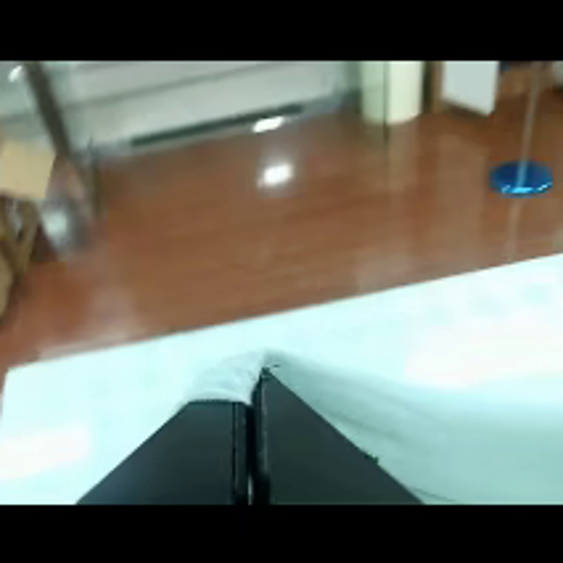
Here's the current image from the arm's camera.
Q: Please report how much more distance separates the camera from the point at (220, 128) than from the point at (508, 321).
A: Approx. 150.5 cm
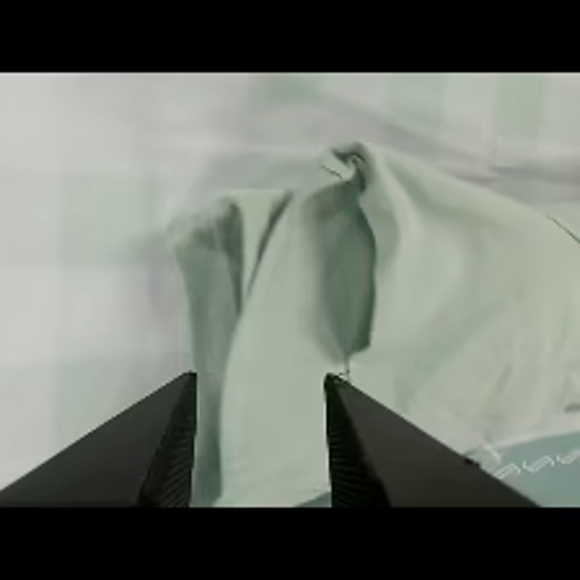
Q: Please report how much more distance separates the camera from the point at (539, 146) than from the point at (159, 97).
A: Approx. 11.1 cm
